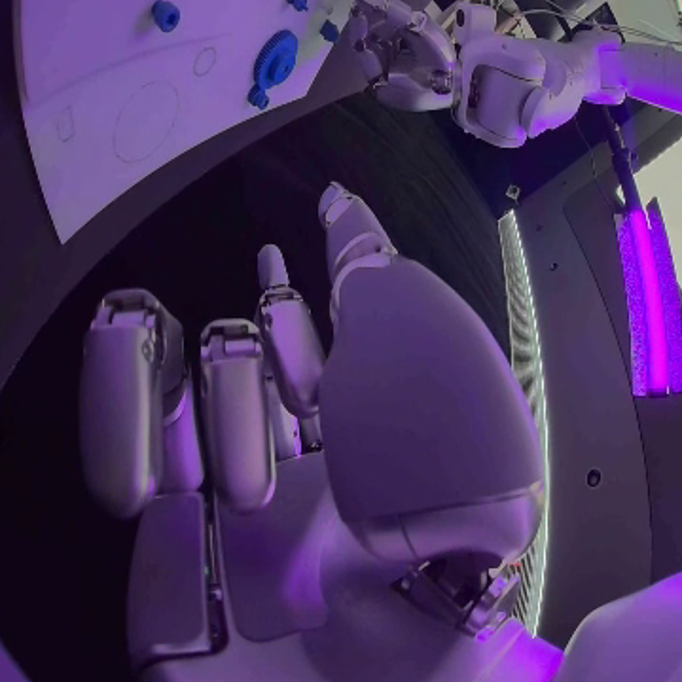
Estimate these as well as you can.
### Pixel (143,76) is less than 0.06m from camera, true? (Y/N)
N

### Pixel (542,336) is less than 0.8m from camera, true? (Y/N)
N

### Pixel (224,86) is less than 0.077m from camera, true? (Y/N)
N

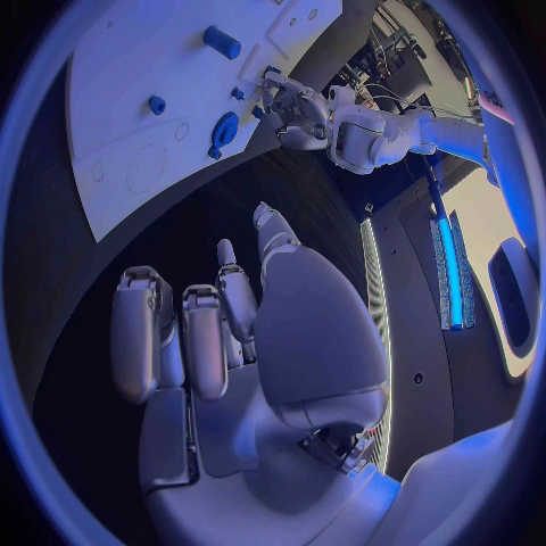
### Pixel (374,240) is less than 1m from camera, true? (Y/N)
N

### Pixel (163,214) is less than 0.2m from camera, true? (Y/N)
N

### Pixel (148,195) is less than 0.1m from camera, true? (Y/N)
N

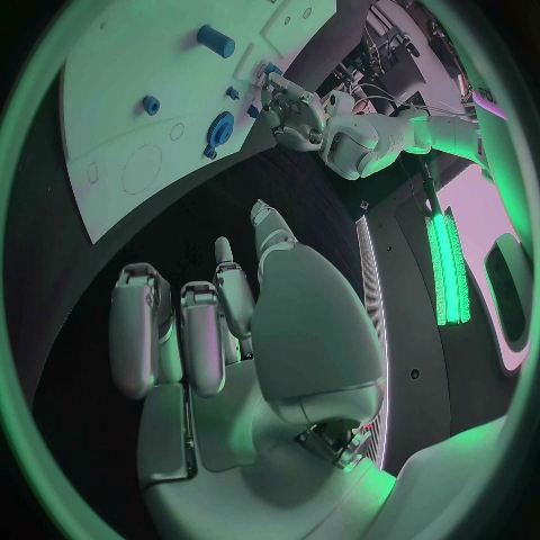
### Pixel (332,219) is less than 0.92m from camera, true? (Y/N)
N

### Pixel (378,186) is less than 4m from camera, true? (Y/N)
Y

### Pixel (383,277) is less than 1.1m from camera, true? (Y/N)
N

